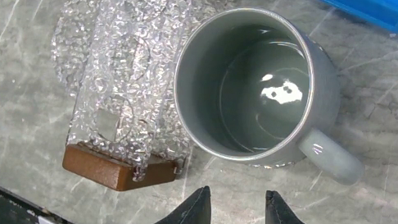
For the fingers to line up with the grey mug near (256, 86), the hand should shift 11 mm right.
In the gripper's forward direction, the gap from the tips to the grey mug near (256, 86) measures 147 mm.
